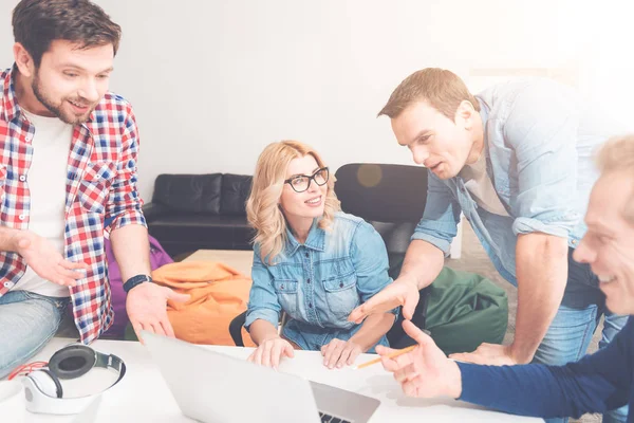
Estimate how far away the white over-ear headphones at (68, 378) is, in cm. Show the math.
Edge pixels: (29, 412), (106, 353)
Actual size ≈ 17.1 cm
Size in the image = sqrt((106 - 29)^2 + (412 - 353)^2) = 97 px
Focal length ≈ 460 px
Depth = focal length * actual size / size in the image = 460 * 17.1 / 97 = 81.1 cm
